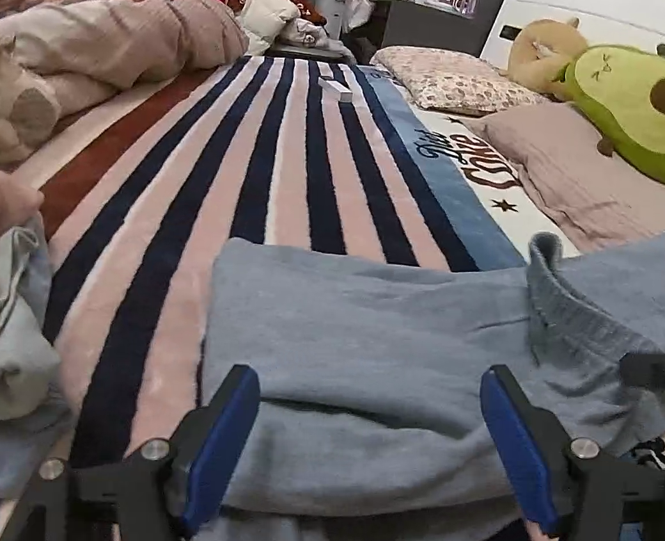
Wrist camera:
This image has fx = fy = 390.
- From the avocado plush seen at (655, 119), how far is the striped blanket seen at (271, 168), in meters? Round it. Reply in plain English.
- Straight-line distance, the avocado plush seen at (655, 119) to the striped blanket seen at (271, 168): 0.64 meters.
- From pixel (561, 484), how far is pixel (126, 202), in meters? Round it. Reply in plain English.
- Straight-line distance, pixel (561, 484) to pixel (126, 202): 0.41 meters.
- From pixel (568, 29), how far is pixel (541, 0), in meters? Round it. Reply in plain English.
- Straight-line distance, pixel (568, 29) to pixel (541, 0): 0.29 meters.
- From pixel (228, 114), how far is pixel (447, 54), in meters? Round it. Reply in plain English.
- Straight-line distance, pixel (228, 114) to pixel (447, 54): 0.94 meters.
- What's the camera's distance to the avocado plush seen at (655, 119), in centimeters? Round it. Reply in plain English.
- The camera sees the avocado plush seen at (655, 119) at a depth of 47 centimeters.
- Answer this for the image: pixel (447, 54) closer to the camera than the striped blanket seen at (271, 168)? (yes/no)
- no
